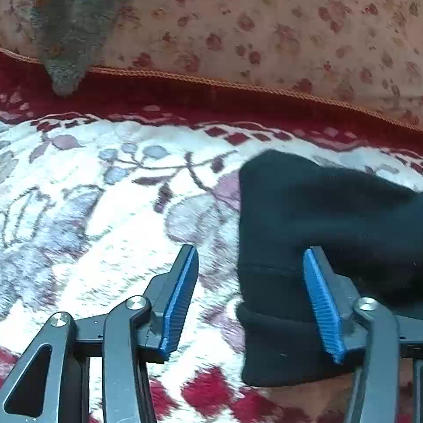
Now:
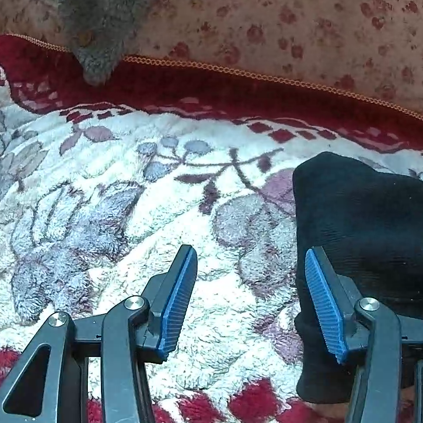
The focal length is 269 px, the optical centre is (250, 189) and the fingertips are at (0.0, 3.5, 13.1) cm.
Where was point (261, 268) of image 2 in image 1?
[210, 262]
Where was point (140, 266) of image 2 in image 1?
[99, 262]
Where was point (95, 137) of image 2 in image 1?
[61, 145]
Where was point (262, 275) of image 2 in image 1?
[211, 268]
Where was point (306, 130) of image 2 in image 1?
[262, 133]
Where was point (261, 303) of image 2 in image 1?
[209, 295]
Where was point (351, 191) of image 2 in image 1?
[295, 186]
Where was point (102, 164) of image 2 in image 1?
[67, 169]
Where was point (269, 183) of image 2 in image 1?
[221, 183]
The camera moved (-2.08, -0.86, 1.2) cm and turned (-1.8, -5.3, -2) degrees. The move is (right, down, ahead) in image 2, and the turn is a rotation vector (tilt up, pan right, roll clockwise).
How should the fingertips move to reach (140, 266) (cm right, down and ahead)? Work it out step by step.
Match in image 1: (99, 262)
Lens distortion: too large to triangulate
Estimated depth: about 16.8 cm
Right of the camera: about -7.5 cm
Down from the camera: about 5.3 cm
Offset = (right, down, depth) - fingertips = (-7.5, 5.3, 16.8) - (0.0, 3.5, 13.1) = (-7.5, 1.8, 3.7) cm
Would the fingertips close on that exact spot? no
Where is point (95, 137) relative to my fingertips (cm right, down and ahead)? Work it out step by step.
Match in image 1: (61, 145)
Lens distortion: too large to triangulate
Estimated depth: about 27.0 cm
Right of the camera: about -17.9 cm
Down from the camera: about -6.1 cm
Offset = (right, down, depth) - fingertips = (-17.9, -6.1, 27.0) - (0.0, 3.5, 13.1) = (-17.9, -9.6, 13.9) cm
Would the fingertips close on that exact spot? no
